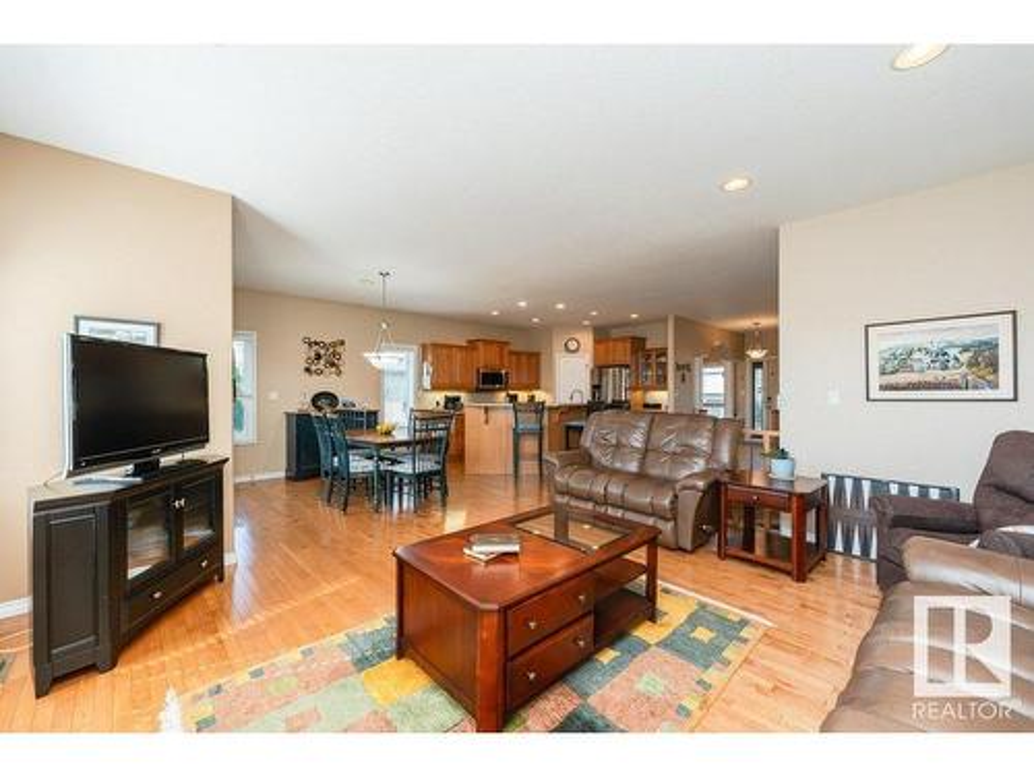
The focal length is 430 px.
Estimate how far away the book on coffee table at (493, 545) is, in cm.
191.1
